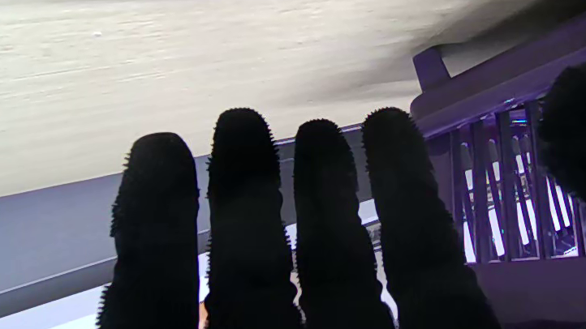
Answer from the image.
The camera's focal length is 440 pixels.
Looking at pixel <176, 35> and pixel <461, 154>, what sits nearer the lens is pixel <176, 35>.
The distance between the lens and pixel <224, 80> is 11.2 in.
The distance between the camera and pixel <308, 70> comes out to 11.9 in.
The z-distance from the camera to pixel <480, 46> is 13.7 in.
Of pixel <93, 184> and pixel <567, 267>, the one with the larger depth is pixel <93, 184>.
The Euclidean distance from pixel <461, 154> to pixel <480, 46> measures 4.4 in.
